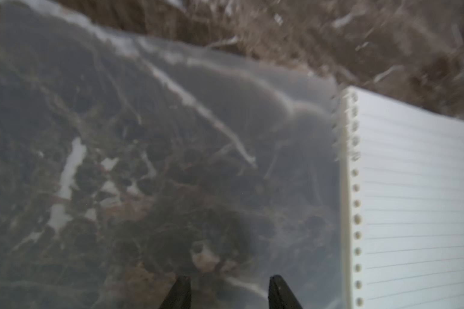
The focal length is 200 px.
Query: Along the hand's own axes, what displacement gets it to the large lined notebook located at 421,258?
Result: Right by 150 millimeters / down by 37 millimeters / forward by 49 millimeters.
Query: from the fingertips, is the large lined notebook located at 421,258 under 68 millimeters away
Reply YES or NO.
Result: NO.
